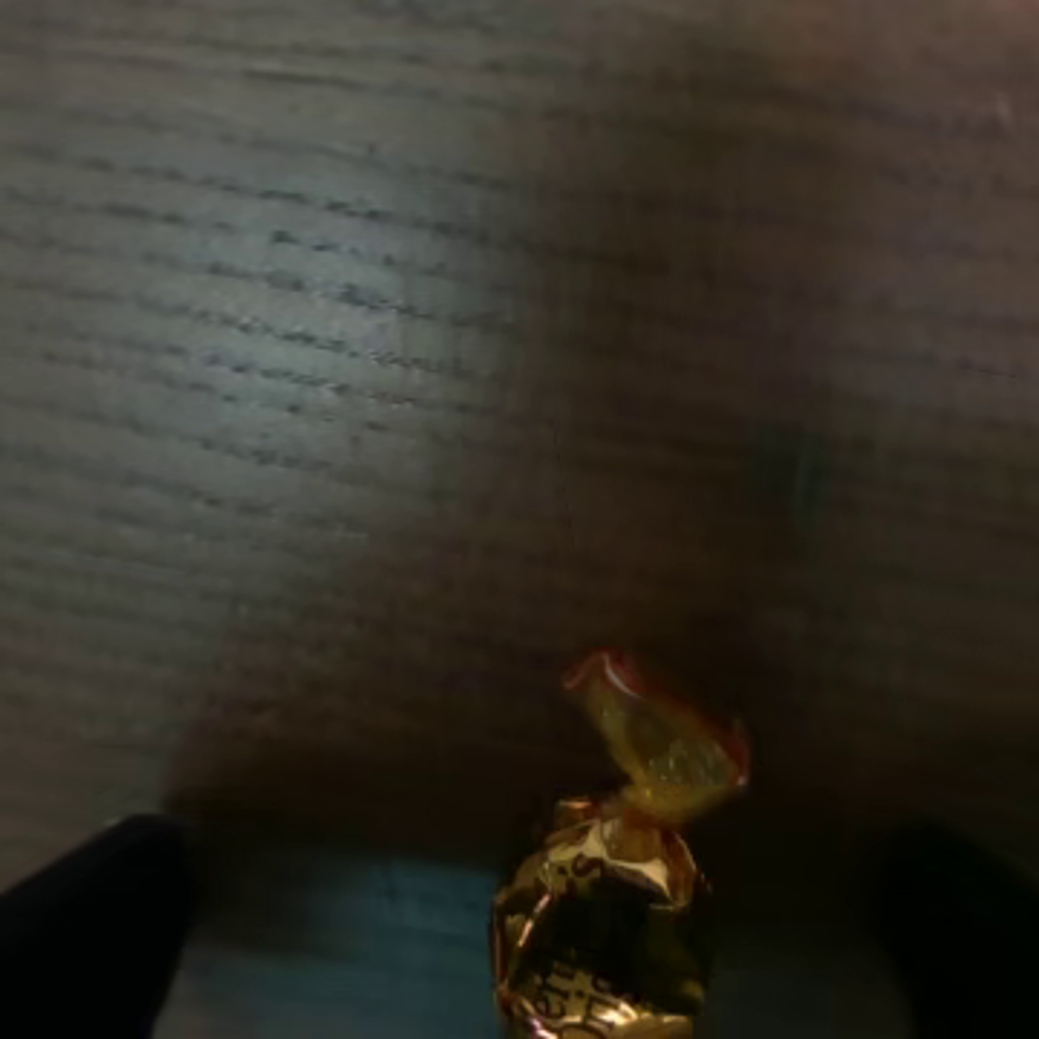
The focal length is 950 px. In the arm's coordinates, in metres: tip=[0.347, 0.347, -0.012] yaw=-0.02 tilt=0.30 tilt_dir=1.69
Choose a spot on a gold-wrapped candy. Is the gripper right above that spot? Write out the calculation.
Gold-wrapped candy: at (598, 922)
Where the gripper would land: (551, 818)
Offset right in the picture ≈ 0.005 m
Offset up in the picture ≈ -0.001 m
Picture right, in the arm's axes = (cos(yaw), sin(yaw)) = (cos(-0.02), sin(-0.02)) = (1.000, -0.020)
Picture up, in the arm's axes = (-sin(yaw), cos(yaw)) = (0.020, 1.000)
Move = offset right · picture right + offset up · picture up = 0.005 · (1.000, -0.020) + (-0.001) · (0.020, 1.000) = (0.005, -0.001) m
Target = tip + move = (0.347, 0.347) + (0.005, -0.001) = (0.352, 0.346) m
Distance to move = √(0.005² + (-0.001)²) = 0.005 m
Lined up (within 0.02 m)? 0.005 < 0.02, so yes
